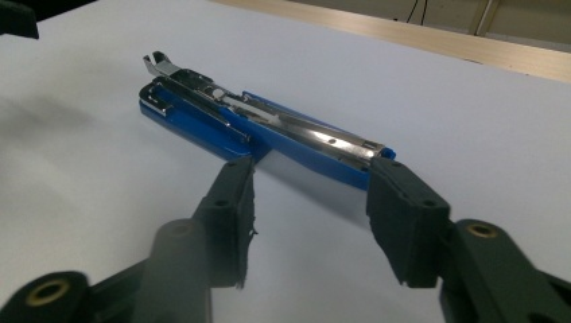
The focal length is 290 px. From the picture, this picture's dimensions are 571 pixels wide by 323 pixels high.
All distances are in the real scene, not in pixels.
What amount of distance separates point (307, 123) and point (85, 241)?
0.15m

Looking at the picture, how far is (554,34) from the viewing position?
105.4 cm

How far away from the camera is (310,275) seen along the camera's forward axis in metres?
0.15

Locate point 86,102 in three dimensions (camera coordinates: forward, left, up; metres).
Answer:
(0.273, 0.186, 0.056)

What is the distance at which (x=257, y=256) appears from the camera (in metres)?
0.16

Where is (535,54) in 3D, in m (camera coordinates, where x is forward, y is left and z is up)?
(0.304, -0.263, 0.113)

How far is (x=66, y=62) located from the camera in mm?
332

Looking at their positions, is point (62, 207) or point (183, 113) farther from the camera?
point (183, 113)

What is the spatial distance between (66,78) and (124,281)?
332 mm

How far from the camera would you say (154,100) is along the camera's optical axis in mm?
238

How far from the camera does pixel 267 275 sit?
14.9cm

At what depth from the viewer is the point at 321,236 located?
0.527 ft

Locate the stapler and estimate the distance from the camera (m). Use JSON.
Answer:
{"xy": [270, 121], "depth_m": 0.182}

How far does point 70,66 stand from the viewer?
32.4 cm

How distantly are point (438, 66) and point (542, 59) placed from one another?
5.05 inches

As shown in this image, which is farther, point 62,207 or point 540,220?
point 62,207

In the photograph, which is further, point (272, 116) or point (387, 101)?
point (387, 101)

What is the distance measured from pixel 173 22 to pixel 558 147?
42.4 cm
